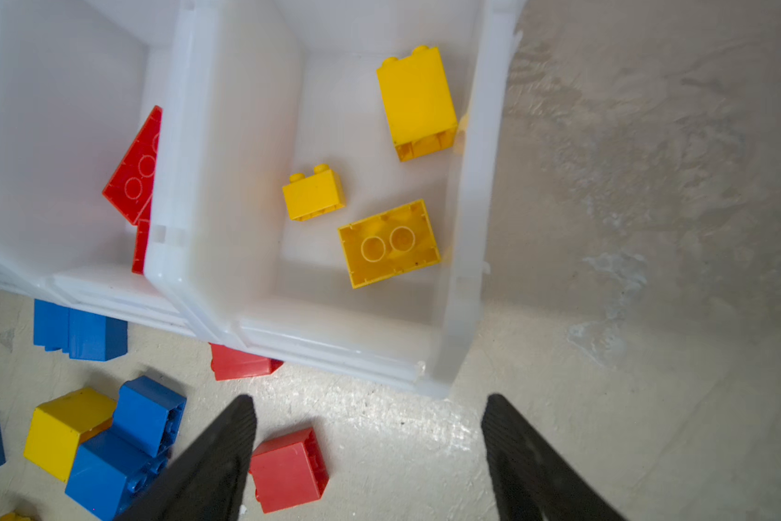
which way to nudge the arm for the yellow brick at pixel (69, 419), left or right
Left.
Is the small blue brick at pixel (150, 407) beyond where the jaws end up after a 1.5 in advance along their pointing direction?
Yep.
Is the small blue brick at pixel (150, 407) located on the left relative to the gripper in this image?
Yep.
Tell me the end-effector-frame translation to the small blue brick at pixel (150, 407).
Left by 5.6 in, then down by 3.9 in, then forward by 3.0 in.
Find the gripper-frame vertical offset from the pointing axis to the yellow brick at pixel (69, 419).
Down by 4.1 in.
